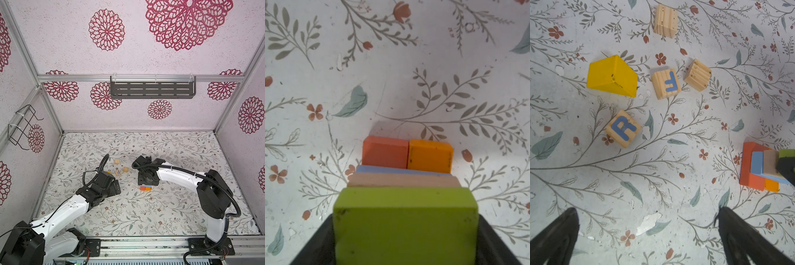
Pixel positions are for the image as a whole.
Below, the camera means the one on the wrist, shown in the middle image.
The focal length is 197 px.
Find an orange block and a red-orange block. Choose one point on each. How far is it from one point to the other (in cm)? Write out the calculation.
Orange block: at (429, 155), depth ≈ 12.6 cm
Red-orange block: at (385, 152), depth ≈ 12.6 cm
Gap in the image plane ≈ 2.9 cm
Depth gap = 12.6 - 12.6 = 0.0 cm
Total distance = sqrt(gap in the image plane^2 + depth gap^2) = sqrt(2.9^2 + 0.0^2) = 2.9 cm
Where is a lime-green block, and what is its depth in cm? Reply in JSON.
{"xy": [404, 240], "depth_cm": 8.1}
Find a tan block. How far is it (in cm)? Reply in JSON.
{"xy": [400, 180], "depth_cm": 10.6}
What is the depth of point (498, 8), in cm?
12.7
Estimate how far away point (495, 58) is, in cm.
13.1
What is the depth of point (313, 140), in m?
0.144
